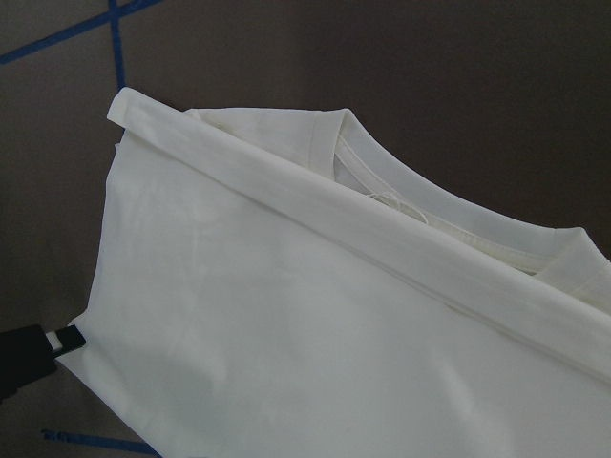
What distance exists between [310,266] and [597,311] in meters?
0.18

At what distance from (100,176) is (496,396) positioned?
36.6cm

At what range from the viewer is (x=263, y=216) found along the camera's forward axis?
1.108 feet

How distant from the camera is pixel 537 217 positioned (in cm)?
26.9

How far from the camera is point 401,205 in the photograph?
0.30 m

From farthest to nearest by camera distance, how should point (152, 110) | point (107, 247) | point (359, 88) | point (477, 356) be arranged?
point (107, 247), point (152, 110), point (359, 88), point (477, 356)

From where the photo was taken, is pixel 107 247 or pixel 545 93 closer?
pixel 545 93

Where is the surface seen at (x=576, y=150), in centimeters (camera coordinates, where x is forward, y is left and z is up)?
(25.9, -15.9, 4.6)

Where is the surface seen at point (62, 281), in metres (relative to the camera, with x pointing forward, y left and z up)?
(0.431, 0.239, -0.052)

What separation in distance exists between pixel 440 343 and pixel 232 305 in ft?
0.52

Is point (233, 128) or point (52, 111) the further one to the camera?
point (52, 111)

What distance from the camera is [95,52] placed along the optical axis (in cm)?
39.8

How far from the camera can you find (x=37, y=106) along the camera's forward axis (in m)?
0.43

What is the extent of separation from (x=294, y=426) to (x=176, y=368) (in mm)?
113

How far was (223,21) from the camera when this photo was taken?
0.34 metres

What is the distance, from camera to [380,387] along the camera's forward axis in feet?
1.00

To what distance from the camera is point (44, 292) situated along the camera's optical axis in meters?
0.44

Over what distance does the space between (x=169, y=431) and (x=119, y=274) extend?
14.3cm

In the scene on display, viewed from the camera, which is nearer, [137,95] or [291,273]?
[291,273]

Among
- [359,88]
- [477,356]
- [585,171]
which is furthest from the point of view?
[359,88]

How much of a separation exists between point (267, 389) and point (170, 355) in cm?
9.4

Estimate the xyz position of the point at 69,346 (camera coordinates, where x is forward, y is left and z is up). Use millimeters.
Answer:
(390, 210, -106)

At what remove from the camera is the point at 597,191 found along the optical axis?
256 mm
